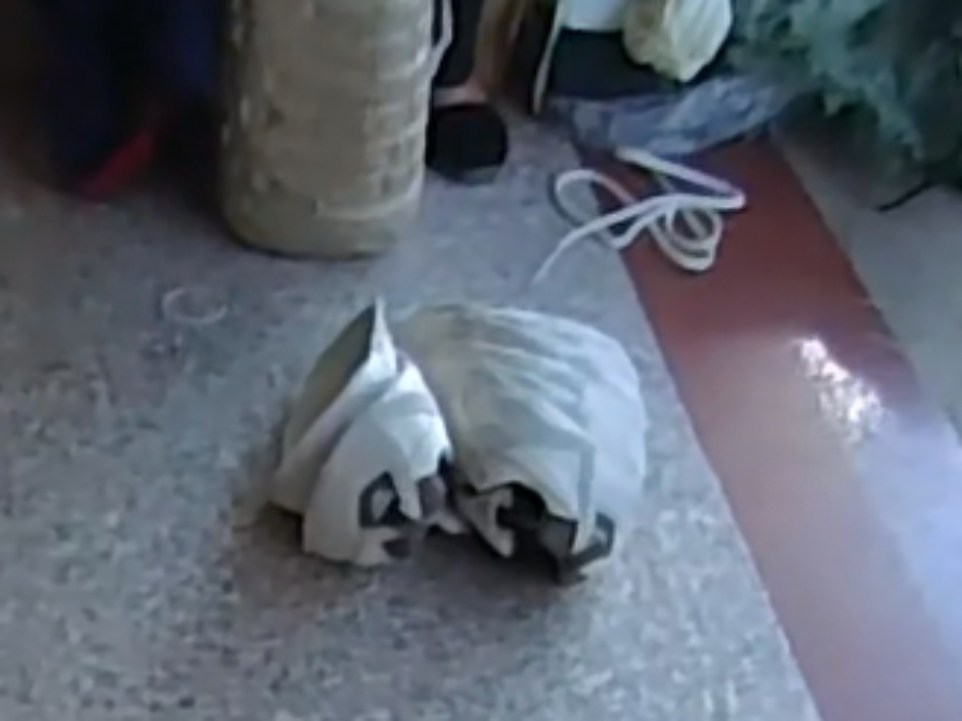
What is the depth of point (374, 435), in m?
1.19
